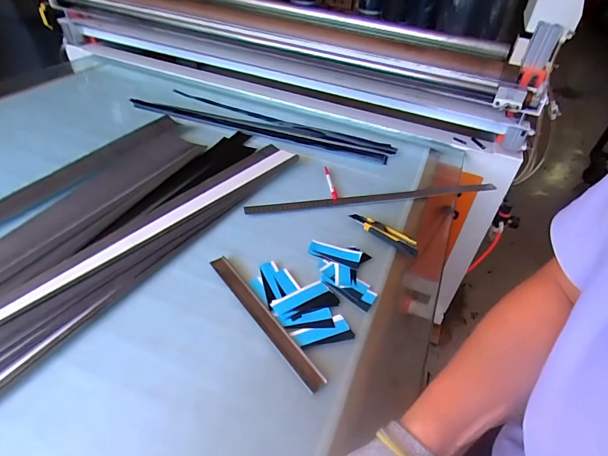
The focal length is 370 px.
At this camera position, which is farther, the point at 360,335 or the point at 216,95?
the point at 216,95

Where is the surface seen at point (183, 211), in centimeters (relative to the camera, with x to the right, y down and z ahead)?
(-23.7, -3.2, 75.1)

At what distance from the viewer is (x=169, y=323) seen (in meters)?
0.580

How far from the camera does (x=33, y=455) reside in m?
0.447

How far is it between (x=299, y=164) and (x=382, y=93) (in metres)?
0.387

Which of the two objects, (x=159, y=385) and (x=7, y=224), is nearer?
(x=159, y=385)

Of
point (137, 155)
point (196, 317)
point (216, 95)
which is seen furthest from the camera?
point (216, 95)

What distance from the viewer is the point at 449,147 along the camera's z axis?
110.3 cm

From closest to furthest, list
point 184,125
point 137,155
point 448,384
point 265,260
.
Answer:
point 448,384 → point 265,260 → point 137,155 → point 184,125

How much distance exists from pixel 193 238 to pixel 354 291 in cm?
31.6

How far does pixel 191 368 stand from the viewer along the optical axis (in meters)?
0.534

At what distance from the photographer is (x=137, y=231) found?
0.701 metres

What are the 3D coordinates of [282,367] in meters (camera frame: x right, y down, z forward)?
(-0.030, 0.200, 0.534)

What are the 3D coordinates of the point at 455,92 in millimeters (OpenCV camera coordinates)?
(431, -383, 1020)

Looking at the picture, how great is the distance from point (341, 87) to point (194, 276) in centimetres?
78.5

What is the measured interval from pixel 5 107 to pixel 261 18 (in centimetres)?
79.0

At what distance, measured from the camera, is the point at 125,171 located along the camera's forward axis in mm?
837

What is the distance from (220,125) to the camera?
1092mm

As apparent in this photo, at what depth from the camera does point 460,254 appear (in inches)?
49.41

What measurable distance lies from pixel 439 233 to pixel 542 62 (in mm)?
577

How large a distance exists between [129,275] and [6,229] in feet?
0.904

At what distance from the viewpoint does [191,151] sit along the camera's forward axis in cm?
95.4

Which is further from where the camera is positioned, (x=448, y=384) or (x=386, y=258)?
(x=386, y=258)
